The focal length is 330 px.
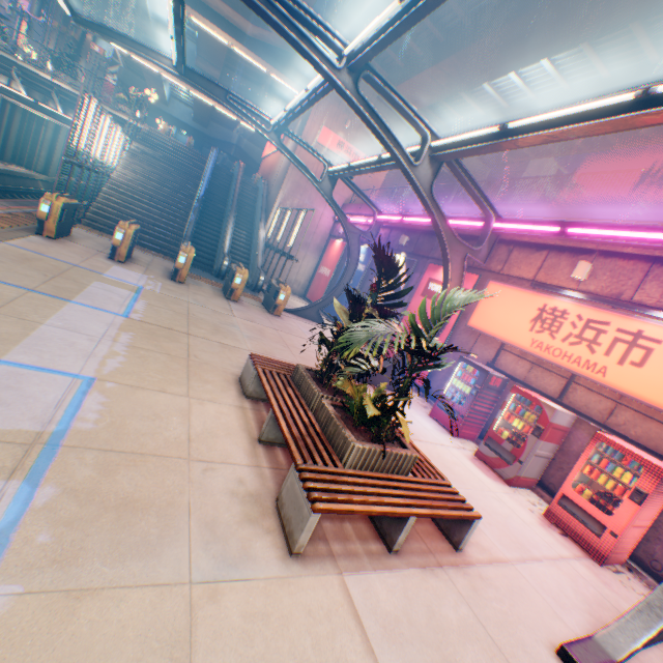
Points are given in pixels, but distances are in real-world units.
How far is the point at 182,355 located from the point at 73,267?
498cm

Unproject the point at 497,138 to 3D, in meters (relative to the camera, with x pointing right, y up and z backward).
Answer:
(3.43, 3.99, -6.84)

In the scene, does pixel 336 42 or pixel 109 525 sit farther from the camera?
pixel 336 42

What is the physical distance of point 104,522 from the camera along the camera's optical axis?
2.87 m

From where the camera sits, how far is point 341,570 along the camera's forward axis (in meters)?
3.45

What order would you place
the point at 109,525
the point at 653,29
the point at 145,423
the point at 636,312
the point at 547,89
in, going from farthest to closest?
the point at 547,89 > the point at 653,29 > the point at 636,312 > the point at 145,423 > the point at 109,525

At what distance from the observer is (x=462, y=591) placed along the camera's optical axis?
389 centimetres

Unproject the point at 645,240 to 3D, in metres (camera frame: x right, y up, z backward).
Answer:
(6.38, 1.84, -6.72)

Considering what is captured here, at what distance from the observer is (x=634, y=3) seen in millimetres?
10172

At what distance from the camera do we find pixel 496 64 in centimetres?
1468

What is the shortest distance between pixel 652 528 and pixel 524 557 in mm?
3204

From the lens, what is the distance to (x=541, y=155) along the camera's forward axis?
73.7 ft

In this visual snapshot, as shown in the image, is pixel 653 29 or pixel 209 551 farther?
pixel 653 29

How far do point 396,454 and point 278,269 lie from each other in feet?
65.1

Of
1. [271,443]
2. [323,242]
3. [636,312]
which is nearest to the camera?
[271,443]

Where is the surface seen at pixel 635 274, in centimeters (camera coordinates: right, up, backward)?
(688, 130, -750)

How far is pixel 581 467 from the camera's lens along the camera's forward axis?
663 centimetres

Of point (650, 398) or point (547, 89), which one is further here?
point (547, 89)

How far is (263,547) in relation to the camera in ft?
10.8

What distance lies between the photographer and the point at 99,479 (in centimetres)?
325

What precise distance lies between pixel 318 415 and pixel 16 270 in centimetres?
729

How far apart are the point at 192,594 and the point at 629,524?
708cm

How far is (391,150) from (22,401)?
331 inches
